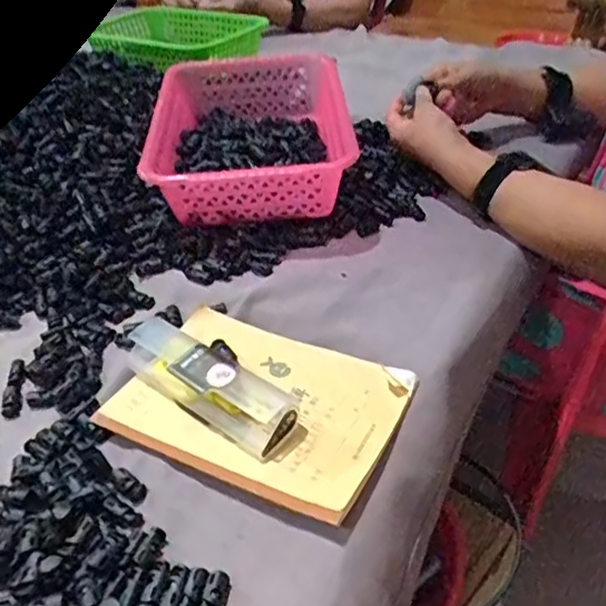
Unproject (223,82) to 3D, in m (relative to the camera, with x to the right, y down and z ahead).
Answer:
(-0.103, -0.284, 0.800)

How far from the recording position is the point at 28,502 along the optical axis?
16.25 inches

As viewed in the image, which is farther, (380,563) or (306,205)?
(306,205)

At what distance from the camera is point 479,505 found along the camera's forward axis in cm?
65.0

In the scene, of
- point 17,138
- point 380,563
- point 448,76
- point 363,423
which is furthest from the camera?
point 448,76

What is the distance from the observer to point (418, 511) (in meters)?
0.45

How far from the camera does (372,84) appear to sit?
1113 millimetres

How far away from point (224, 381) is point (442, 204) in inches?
14.00

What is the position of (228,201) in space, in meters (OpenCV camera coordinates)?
(-0.074, -0.101, 0.616)

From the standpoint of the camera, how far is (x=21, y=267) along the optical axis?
609 mm

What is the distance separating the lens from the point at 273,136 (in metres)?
0.68

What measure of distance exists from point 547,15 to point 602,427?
112.6 centimetres

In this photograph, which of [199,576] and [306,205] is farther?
[306,205]

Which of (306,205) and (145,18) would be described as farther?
(145,18)

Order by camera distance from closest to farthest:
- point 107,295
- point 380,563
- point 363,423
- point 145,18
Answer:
point 380,563, point 363,423, point 107,295, point 145,18

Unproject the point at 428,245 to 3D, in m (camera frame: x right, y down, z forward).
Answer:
(0.124, -0.057, 0.616)

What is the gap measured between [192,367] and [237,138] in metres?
0.32

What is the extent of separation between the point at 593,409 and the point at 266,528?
18.48 inches

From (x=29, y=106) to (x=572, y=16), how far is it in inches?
45.72

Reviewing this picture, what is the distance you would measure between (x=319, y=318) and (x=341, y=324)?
0.067 ft

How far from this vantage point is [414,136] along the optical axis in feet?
2.33

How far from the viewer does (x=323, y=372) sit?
0.49 metres

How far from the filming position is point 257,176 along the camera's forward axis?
59.3 centimetres
